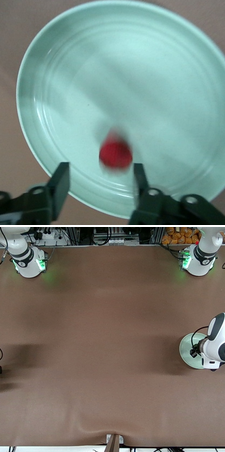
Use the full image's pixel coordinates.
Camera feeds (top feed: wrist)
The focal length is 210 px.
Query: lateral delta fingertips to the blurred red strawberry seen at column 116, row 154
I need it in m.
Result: right by 0.012 m
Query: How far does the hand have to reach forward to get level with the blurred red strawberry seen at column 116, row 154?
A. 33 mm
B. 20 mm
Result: A
